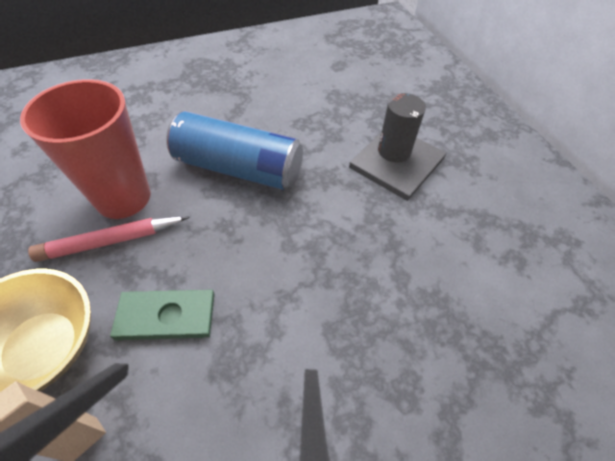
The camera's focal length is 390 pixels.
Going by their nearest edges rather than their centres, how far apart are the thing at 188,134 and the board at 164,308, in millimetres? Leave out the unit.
121
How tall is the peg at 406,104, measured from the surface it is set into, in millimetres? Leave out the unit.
61
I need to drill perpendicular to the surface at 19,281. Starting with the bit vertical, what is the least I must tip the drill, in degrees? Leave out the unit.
71
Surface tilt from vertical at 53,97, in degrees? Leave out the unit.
6
